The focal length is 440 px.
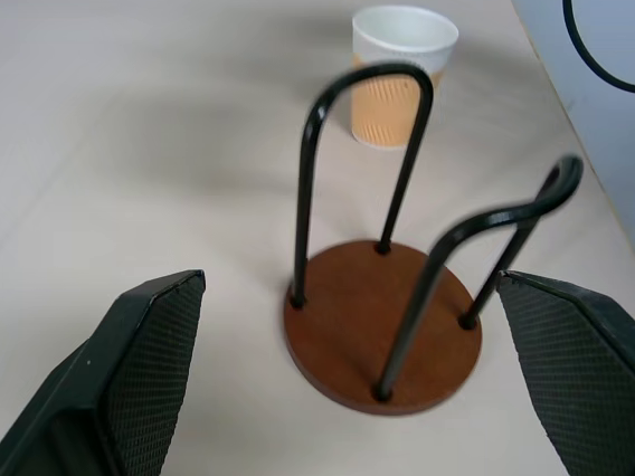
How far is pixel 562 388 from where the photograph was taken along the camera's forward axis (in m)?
0.08

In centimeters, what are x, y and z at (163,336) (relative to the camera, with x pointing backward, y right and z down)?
(-7.7, -2.7, 1.8)

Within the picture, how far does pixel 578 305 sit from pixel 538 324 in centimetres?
1.3

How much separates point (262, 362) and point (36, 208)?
0.19 metres

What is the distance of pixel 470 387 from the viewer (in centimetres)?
22.0

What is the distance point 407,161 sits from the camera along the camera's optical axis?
21.4cm

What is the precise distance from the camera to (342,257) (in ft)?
0.86

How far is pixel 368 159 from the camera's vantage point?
0.34m

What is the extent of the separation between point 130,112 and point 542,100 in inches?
14.28

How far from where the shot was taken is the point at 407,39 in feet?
1.09

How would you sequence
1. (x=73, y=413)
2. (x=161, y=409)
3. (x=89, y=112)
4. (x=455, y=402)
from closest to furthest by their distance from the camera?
(x=73, y=413), (x=161, y=409), (x=455, y=402), (x=89, y=112)

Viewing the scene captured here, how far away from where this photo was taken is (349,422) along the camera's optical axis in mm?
205

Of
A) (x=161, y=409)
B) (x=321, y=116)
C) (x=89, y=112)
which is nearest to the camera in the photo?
(x=161, y=409)

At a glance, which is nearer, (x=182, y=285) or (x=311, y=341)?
(x=182, y=285)

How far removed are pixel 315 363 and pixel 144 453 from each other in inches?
5.98

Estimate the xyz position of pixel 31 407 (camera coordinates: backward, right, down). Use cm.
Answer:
(-5.7, -3.9, 2.3)

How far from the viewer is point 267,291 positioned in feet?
0.82

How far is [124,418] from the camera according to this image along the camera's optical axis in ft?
0.21

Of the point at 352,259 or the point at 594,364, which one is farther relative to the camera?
the point at 352,259

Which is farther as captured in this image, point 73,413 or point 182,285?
point 182,285

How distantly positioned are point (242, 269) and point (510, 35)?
0.42 m

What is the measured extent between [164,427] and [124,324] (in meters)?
0.02

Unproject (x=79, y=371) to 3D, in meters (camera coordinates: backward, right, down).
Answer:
(-0.061, -0.034, 0.019)
